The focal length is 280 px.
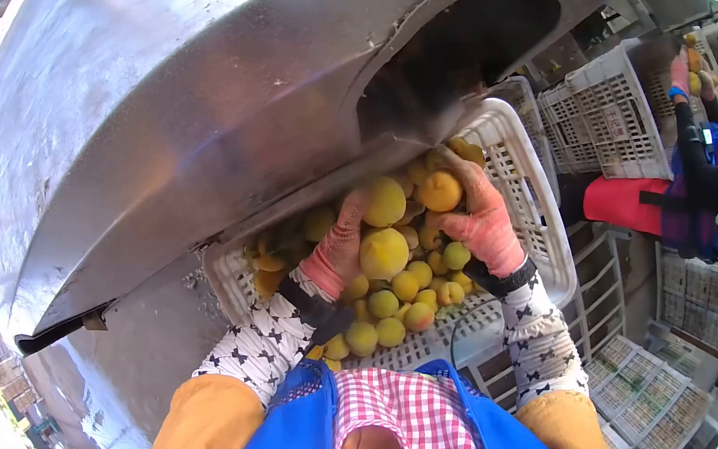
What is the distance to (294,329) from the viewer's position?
0.31 metres

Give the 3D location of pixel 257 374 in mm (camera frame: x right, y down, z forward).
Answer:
(-119, 175, 283)

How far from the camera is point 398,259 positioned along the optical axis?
1.081 ft

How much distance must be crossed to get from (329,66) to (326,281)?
26.5 centimetres

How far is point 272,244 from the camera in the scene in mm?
428

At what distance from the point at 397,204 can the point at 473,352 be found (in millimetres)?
267

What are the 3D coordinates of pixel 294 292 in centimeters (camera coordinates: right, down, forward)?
(-7.7, 8.0, 32.3)

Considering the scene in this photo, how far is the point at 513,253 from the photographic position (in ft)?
0.98

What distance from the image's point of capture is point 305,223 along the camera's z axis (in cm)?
48.3

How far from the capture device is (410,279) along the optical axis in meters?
0.55

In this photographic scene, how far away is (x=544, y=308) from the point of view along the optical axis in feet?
0.94

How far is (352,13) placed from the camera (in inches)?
3.44

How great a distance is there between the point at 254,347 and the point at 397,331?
29.8 cm

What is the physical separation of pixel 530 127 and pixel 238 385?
122.3 cm

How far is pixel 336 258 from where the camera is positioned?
325 mm

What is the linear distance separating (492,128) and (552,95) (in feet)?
2.23

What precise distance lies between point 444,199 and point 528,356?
23.4 cm

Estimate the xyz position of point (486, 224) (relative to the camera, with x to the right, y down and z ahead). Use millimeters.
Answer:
(145, 1, 301)
